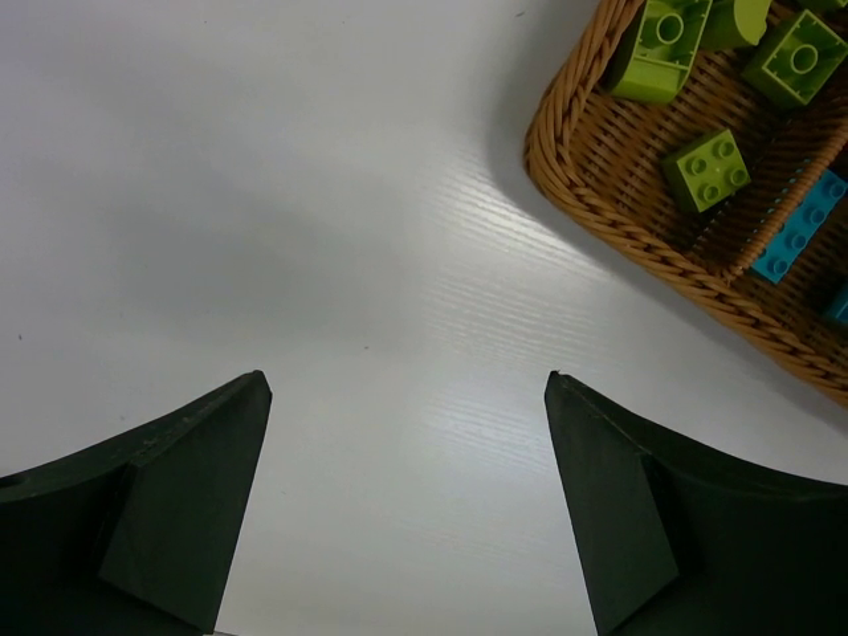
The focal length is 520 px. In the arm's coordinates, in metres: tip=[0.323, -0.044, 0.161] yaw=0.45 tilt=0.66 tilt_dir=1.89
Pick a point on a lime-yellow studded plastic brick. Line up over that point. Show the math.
Lime-yellow studded plastic brick: pixel (705, 171)
Spot straight below the gripper: (388, 292)
Error right in the image: about 0.163 m
Error up in the image: about 0.066 m
Image right, in the arm's axes = (cos(yaw), sin(yaw)) = (cos(0.45), sin(0.45)) = (0.900, 0.435)
Image up, in the arm's axes = (-sin(yaw), cos(yaw)) = (-0.435, 0.900)
Move = error right * image right + error up * image up = 0.163 * (0.900, 0.435) + 0.066 * (-0.435, 0.900) = (0.118, 0.130) m
New position = tip + move = (0.323, -0.044) + (0.118, 0.130) = (0.441, 0.086) m
Length of the move = sqrt(0.118^2 + 0.130^2) = 0.176 m
Already lined up (within 0.02 m)? 0.176 >= 0.02, so no
